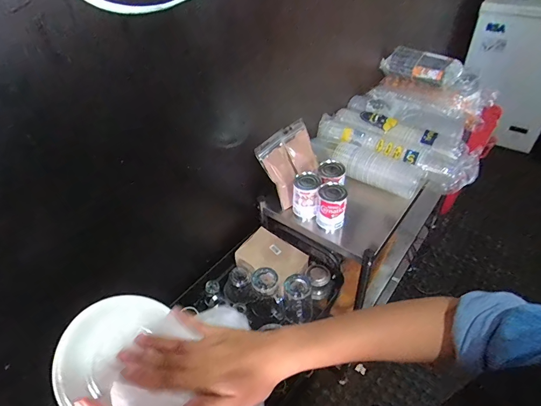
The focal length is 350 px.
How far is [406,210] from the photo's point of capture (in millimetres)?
968

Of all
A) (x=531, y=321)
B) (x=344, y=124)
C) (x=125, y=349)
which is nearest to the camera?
(x=531, y=321)

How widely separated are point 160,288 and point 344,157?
614mm

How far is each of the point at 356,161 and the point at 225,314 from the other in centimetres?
70.3

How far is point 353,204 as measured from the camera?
1022mm

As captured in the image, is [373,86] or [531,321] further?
[373,86]

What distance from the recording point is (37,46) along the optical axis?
422 millimetres

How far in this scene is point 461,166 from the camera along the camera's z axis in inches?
38.06

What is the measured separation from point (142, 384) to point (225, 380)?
0.081 meters

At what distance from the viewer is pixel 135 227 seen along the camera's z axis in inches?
30.20

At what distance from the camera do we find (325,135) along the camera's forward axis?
43.11 inches

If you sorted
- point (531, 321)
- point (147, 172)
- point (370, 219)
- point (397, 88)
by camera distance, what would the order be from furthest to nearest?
point (397, 88)
point (370, 219)
point (147, 172)
point (531, 321)

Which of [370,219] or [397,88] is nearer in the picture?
[370,219]

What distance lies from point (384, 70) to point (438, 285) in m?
1.024

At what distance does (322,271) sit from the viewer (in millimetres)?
899

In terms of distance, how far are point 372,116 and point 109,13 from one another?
0.860 meters

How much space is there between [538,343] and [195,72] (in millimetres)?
662

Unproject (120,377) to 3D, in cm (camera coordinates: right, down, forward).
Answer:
(-14.5, 16.8, 33.6)

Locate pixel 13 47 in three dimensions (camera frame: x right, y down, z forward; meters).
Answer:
(-0.297, -0.179, 0.402)

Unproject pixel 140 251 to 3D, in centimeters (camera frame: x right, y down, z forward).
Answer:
(-29.2, 10.8, 78.5)

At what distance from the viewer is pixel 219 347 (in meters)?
0.372

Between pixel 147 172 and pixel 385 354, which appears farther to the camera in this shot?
pixel 147 172

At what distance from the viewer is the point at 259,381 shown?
1.156ft
